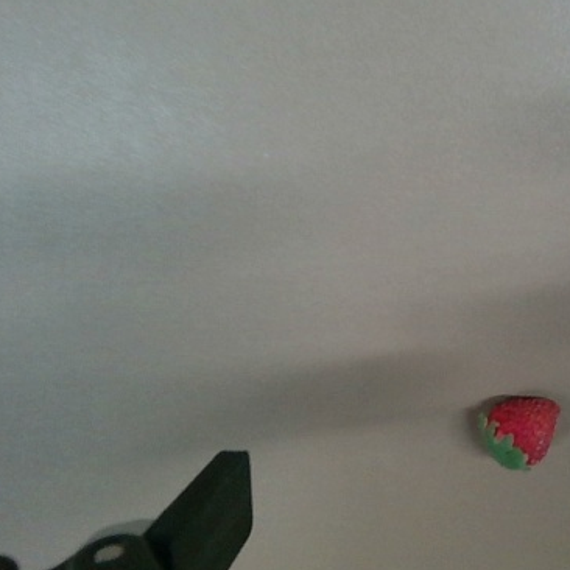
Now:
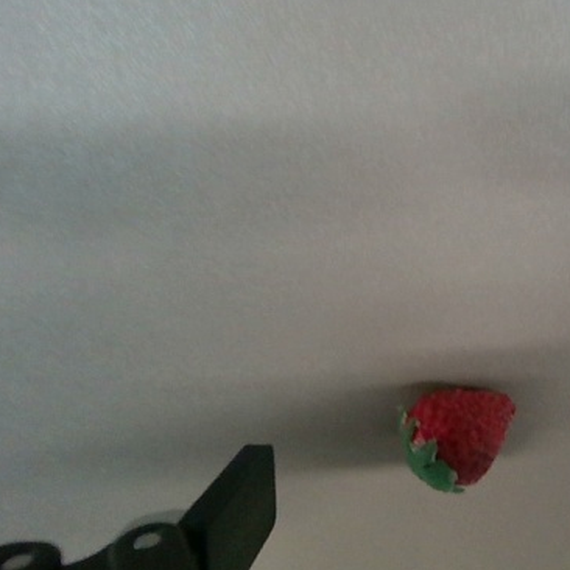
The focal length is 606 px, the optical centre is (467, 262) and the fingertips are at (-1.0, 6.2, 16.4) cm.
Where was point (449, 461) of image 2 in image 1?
[521, 448]
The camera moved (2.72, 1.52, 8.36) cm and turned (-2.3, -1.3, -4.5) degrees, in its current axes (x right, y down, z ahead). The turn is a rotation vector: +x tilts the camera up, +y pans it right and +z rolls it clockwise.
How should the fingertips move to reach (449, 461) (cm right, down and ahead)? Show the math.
Same point in image 1: (521, 448)
Lens distortion: small
Without the rotation = (521, 448) rotated by (2.3, 1.3, 4.5) degrees = (520, 426)
Disparity in x = 520 - 449 = 71 px
Pixels from centre = 520 - 467 = 53 px
Depth = (focal length * move right - pixels from centre * move ahead) / disparity = (606 * 2.72 - 53 * 8.36) / 71 = (1648.32 - 443.08) / 71 = 1205.24 / 71 = 17.0 cm
Right of the camera = (x - centre x) * depth / focal length = (449 - 467) * 17.0 / 606 = -0.5 cm
Down from the camera = (y - centre y) * depth / focal length = (461 - 262) * 17.0 / 606 = 5.6 cm
Offset = (right, down, depth) - fingertips = (-0.5, 5.6, 17.0) - (-1.0, 6.2, 16.4) = (0.5, -0.6, 0.6) cm
Would closing now pinch that exact spot? maybe
